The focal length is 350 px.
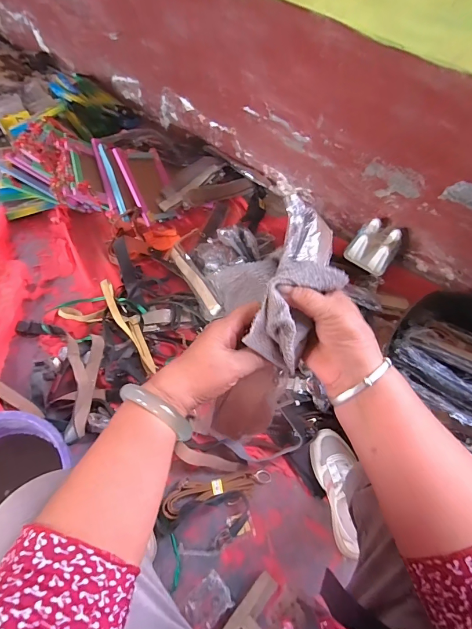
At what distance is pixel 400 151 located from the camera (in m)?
0.841

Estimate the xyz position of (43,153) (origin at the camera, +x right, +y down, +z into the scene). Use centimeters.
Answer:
(-54.1, -45.3, 98.9)

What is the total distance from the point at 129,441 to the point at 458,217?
0.935 metres

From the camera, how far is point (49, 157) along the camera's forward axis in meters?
0.989

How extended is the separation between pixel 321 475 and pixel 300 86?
92.1 cm

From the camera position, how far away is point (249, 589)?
26.48 inches

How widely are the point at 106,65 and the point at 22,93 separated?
0.311 m

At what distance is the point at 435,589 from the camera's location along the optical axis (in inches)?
11.04

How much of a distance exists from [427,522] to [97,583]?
0.253m

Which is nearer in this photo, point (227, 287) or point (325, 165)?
point (227, 287)

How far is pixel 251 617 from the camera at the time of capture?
2.109 feet

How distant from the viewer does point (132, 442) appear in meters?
0.281

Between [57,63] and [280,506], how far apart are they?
1.728 meters

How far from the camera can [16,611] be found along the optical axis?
225 millimetres

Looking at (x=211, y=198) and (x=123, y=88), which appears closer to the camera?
(x=211, y=198)

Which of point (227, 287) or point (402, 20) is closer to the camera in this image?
point (227, 287)

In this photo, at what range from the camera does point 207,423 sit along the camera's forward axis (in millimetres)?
364

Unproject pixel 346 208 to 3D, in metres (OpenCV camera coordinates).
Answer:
(0.336, -0.324, 1.073)

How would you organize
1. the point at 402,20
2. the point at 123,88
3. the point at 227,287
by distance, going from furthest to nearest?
1. the point at 123,88
2. the point at 402,20
3. the point at 227,287

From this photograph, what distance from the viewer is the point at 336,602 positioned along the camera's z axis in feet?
1.393

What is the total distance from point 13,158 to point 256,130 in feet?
2.291

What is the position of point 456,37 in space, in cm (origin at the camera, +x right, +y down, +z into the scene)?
(41.0, -51.6, 65.6)

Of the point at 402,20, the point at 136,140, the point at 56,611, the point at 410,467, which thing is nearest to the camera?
the point at 56,611
